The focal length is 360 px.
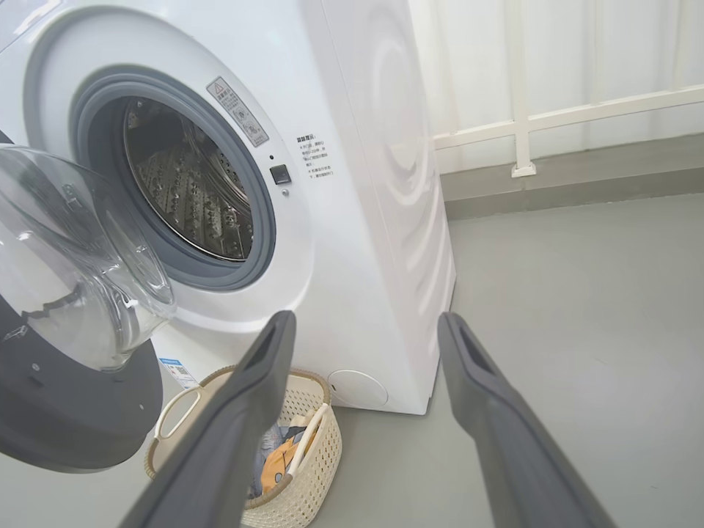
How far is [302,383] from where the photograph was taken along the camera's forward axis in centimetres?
60.1

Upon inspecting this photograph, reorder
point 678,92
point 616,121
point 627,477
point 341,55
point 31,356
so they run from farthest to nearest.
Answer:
1. point 616,121
2. point 678,92
3. point 627,477
4. point 341,55
5. point 31,356

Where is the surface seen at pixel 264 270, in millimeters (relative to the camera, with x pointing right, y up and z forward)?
(-129, -11, 528)

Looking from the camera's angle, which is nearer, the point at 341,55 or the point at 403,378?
the point at 341,55

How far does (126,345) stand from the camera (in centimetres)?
37.9

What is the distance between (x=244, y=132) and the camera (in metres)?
0.402

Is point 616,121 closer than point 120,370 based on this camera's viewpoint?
No

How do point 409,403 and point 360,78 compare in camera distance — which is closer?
point 360,78

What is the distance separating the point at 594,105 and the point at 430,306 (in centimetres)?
76.3

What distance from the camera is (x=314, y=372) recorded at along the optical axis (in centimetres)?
60.3

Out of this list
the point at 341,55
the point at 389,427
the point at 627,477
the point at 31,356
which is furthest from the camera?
the point at 389,427

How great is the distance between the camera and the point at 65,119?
0.476 metres

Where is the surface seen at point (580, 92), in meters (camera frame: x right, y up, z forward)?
(0.620, 0.465, 0.954)

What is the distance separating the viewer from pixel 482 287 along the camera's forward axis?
32.75 inches

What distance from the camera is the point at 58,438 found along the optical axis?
26.6 centimetres

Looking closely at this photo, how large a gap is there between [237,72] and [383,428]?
1.837 ft

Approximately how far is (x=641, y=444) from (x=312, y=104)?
0.593 metres

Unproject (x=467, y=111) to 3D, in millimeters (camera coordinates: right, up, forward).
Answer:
(343, 455, 1064)

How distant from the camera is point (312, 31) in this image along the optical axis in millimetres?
316

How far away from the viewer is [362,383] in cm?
57.8

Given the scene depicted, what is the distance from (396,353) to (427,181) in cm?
31.4

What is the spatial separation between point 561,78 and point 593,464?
3.088 feet

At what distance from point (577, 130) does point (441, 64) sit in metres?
0.450
